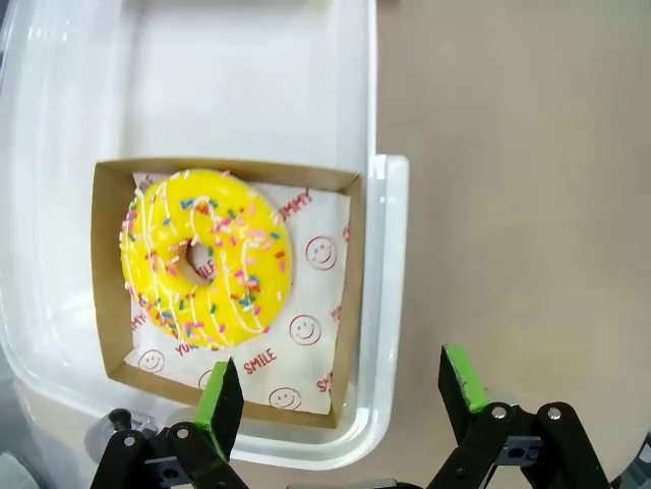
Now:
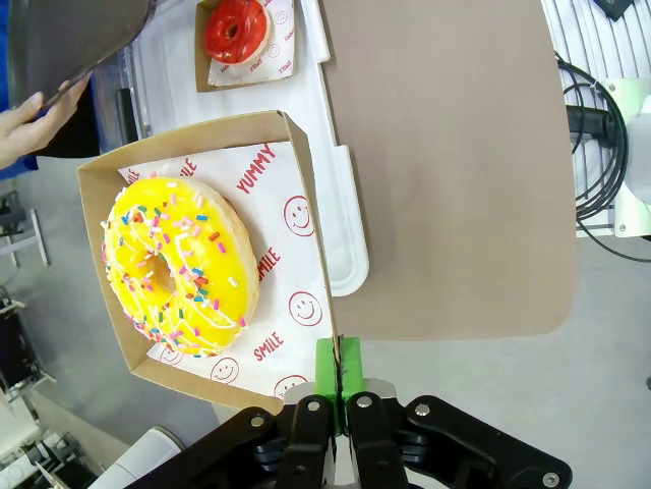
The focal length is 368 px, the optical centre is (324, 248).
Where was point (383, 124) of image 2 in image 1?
[478, 138]
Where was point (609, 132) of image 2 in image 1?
out of view
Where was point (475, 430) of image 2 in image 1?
on the gripper
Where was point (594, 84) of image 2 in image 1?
out of view
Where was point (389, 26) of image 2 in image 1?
out of view
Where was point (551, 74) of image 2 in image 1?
out of view
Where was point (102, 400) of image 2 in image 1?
out of view
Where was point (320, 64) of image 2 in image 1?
out of view
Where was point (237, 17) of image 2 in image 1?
out of view
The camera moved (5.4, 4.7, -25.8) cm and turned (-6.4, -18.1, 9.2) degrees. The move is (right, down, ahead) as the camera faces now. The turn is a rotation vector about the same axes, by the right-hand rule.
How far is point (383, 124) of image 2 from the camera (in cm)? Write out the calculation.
Same point in image 1: (478, 138)
Lens distortion: too large to triangulate
Depth by eye: about 39.7 cm
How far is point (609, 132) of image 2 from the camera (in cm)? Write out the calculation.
Same point in image 1: out of view, so can't triangulate
Depth by eye: about 38.0 cm
